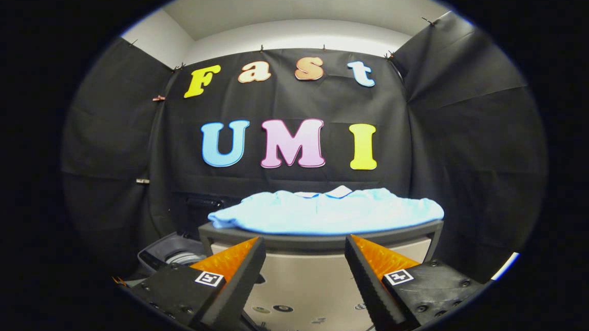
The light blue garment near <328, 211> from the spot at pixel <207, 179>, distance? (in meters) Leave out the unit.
1.15

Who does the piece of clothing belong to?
The photo can't tell us that.

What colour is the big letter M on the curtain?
Light purple-pink.

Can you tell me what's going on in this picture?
A gripper's two jaws point toward a folded garment lying on a raised surface, with colourful letters on a dark curtain behind it.

